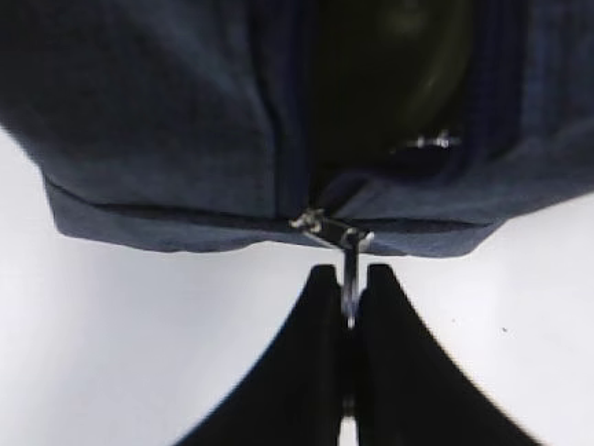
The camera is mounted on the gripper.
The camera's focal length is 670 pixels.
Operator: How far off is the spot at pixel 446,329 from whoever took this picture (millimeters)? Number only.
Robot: 226
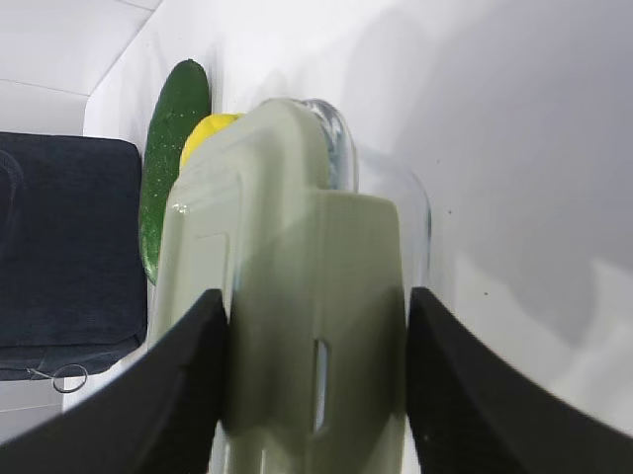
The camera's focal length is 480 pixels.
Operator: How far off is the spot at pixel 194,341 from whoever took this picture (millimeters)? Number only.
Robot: 92
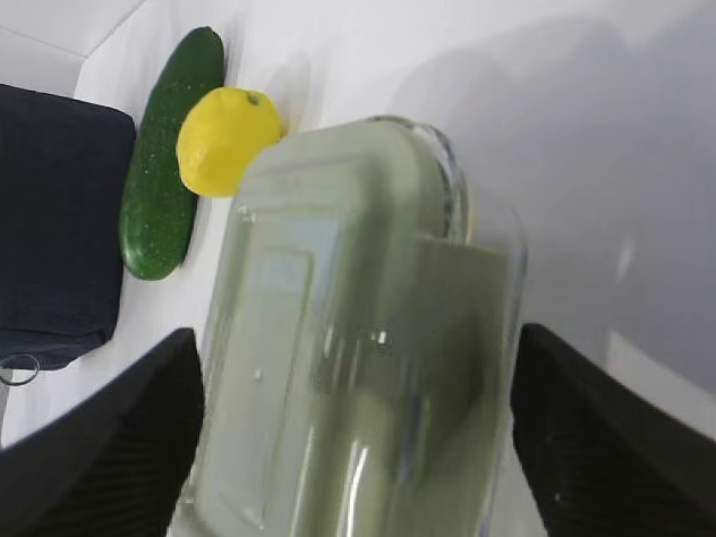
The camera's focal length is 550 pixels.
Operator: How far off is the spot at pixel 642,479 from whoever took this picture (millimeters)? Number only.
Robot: 72
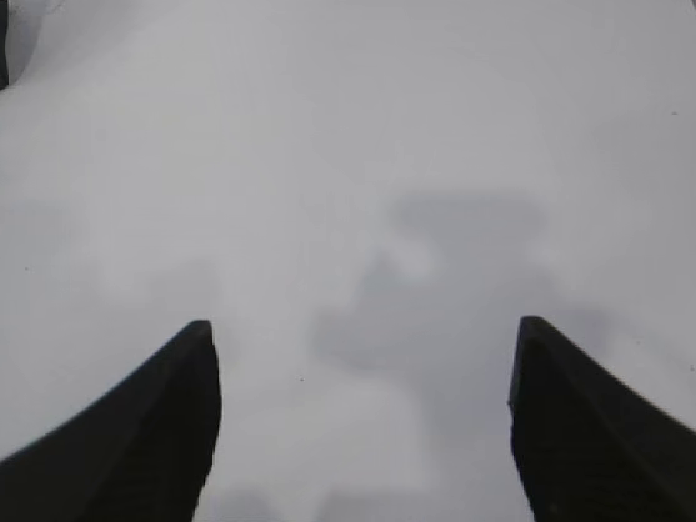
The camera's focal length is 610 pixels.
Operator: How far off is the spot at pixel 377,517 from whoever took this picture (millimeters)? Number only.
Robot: 325
